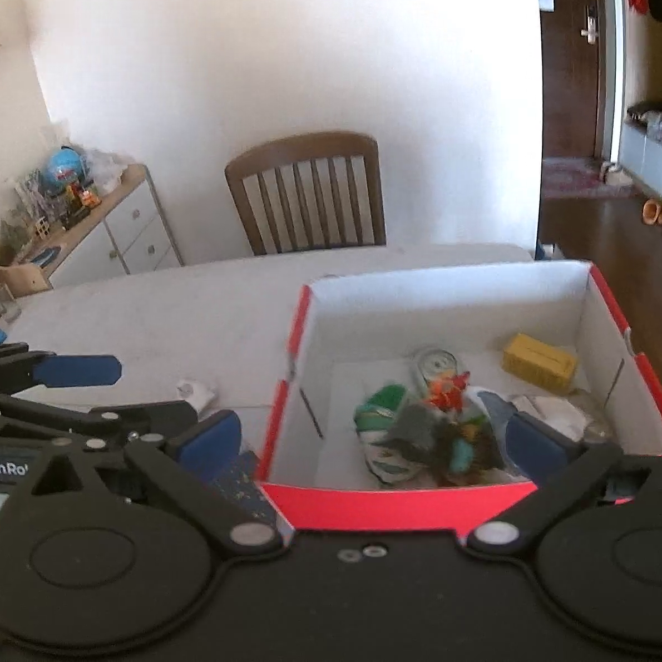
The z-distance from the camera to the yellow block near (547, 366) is 36.4 cm.
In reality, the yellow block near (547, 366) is 4.1 cm wide.
